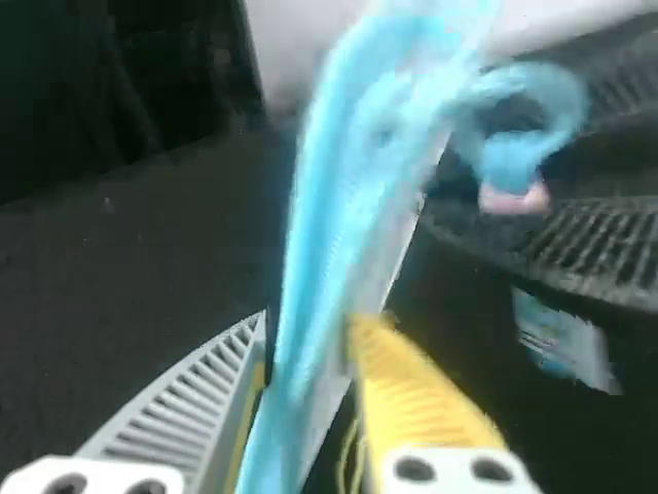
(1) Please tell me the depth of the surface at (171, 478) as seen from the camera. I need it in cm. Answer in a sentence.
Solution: That's 7.2 cm.
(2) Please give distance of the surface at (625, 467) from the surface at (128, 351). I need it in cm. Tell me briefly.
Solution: About 30.7 cm apart.
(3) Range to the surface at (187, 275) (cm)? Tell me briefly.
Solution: Around 37.2 cm.
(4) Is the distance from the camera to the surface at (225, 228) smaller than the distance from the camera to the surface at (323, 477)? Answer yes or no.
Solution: No.
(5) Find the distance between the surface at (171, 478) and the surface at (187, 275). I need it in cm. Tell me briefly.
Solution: Close to 31.1 cm.
